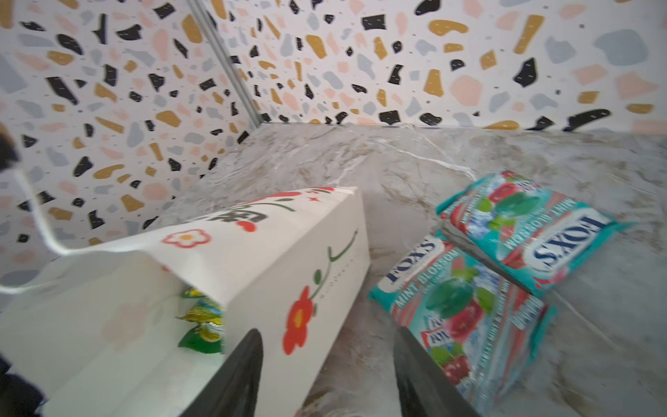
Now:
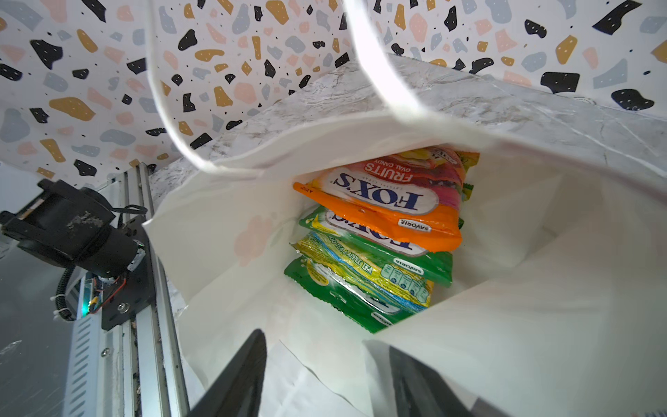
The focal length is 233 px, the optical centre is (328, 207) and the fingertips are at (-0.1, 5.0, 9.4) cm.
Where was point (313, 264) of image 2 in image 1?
[206, 328]
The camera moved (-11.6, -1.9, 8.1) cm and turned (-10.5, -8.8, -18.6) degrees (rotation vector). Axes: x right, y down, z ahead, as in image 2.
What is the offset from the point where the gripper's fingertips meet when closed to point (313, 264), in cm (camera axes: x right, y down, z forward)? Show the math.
Same point in image 1: (206, 328)
Lens distortion: small
Corrected for the turn = (206, 328) rotated by (10.5, 8.8, 18.6) degrees = (232, 239)
Parallax in x = 232 - 313 = -81 px
Pixels from centre = 232 - 328 = -96 px
Depth = (focal length · move right - pixels from centre · move ahead) / parallax = (233 · (-11.6) - (-96) · 8.1) / (-81) = (-2702.8 - (-777.6)) / (-81) = -1925.2 / (-81) = 23.8 cm
Right of the camera ≈ -1.6 cm
Down from the camera ≈ 5.5 cm
Offset = (right, down, depth) - fingertips = (-1.6, 5.5, 23.8) - (-0.1, 5.0, 9.4) = (-1.5, 0.5, 14.4) cm
Between the fingers? no
